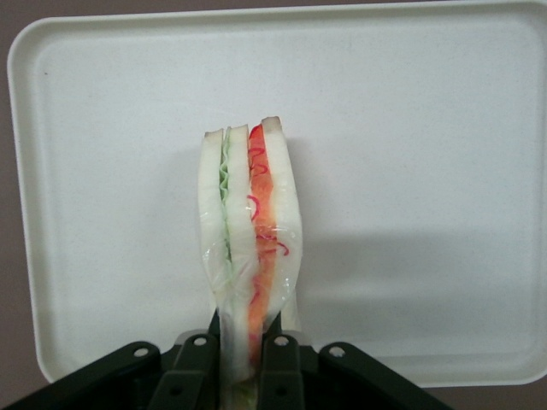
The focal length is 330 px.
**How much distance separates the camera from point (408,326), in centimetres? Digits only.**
24.3

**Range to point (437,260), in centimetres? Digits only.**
24.0

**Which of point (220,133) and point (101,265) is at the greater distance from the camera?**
point (101,265)

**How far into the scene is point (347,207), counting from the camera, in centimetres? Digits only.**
23.7

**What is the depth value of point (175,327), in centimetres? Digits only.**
24.6

